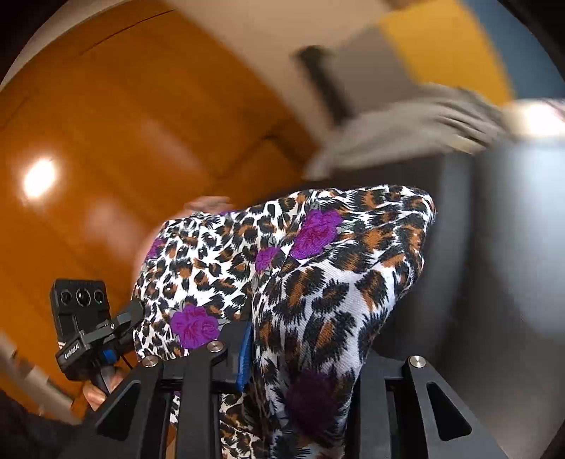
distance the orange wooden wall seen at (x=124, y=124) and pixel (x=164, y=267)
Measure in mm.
1096 mm
